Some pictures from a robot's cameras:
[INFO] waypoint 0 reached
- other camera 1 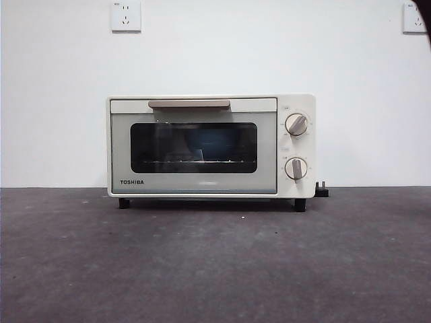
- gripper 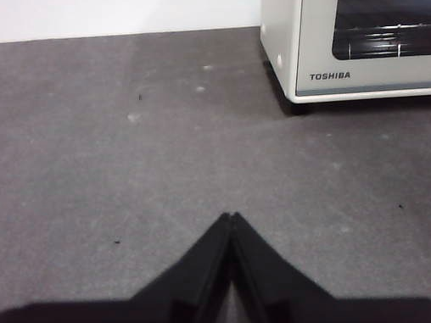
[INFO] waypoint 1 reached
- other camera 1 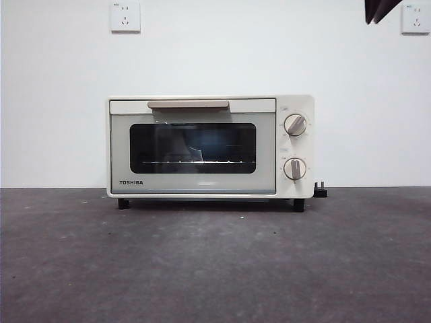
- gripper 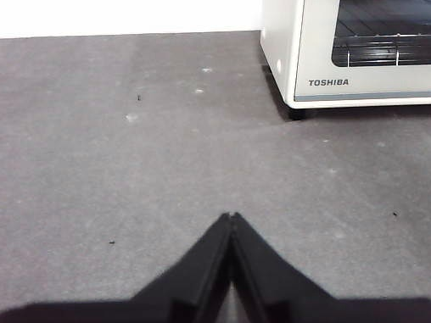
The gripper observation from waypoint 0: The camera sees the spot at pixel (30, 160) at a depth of 14.7 inches.
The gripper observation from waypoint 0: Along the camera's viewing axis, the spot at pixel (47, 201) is 12.7 inches out.
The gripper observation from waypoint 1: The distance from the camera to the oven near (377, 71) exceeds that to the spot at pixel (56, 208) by 2.5 inches.
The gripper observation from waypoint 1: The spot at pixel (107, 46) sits 25.0 inches from the camera.
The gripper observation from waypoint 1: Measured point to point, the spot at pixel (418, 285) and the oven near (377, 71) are 8.6 inches apart.
